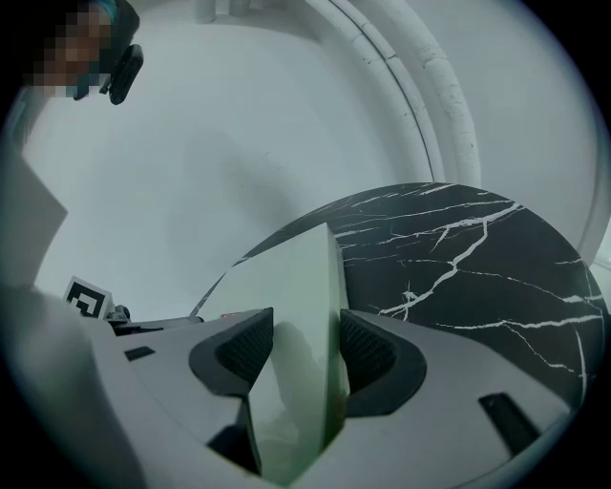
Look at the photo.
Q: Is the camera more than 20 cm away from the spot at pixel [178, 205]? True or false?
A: True
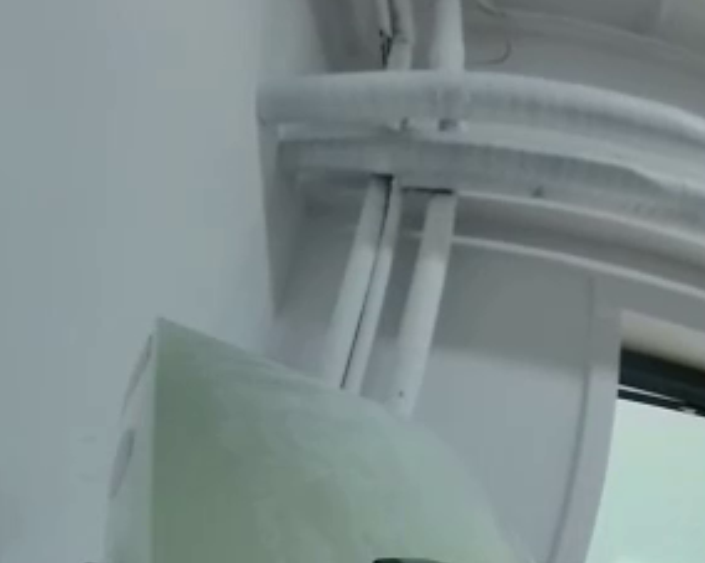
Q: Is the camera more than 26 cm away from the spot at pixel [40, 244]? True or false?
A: True
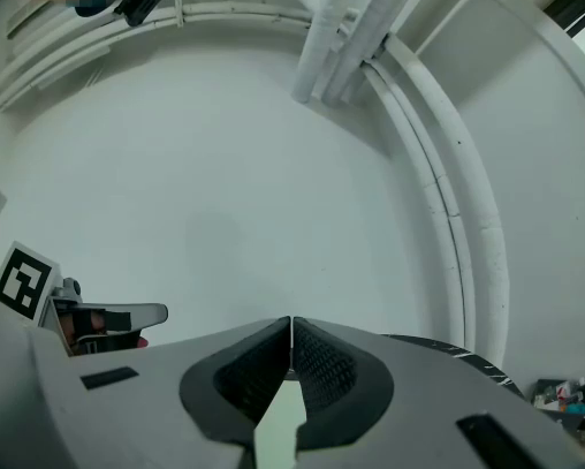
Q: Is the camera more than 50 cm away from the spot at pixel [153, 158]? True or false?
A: True
